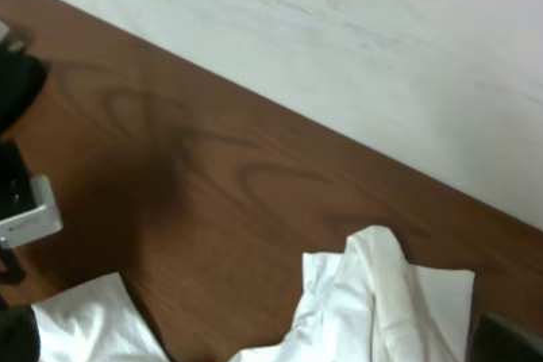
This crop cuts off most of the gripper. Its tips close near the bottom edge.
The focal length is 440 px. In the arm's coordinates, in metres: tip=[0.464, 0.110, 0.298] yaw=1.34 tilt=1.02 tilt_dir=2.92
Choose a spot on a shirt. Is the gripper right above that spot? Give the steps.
Shirt: pixel (380, 296)
Where the gripper would land: below the image
Offset right in the image ≈ 0.100 m
Offset up in the image ≈ 0.104 m
Image right, in the arm's axes = (cos(yaw), sin(yaw)) = (cos(1.34), sin(1.34)) = (0.229, 0.973)
Image up, in the arm's axes = (-sin(yaw), cos(yaw)) = (-0.973, 0.229)
Move = offset right × image right + offset up × image up = 0.100 × (0.229, 0.973) + 0.104 × (-0.973, 0.229) = (-0.078, 0.121) m
Goal = tip + move = (0.464, 0.110) + (-0.078, 0.121) = (0.386, 0.231) m
Distance to move = √((-0.078)² + 0.121²) = 0.144 m
Lined up (within 0.02 m)? 0.144 ≥ 0.02, so no
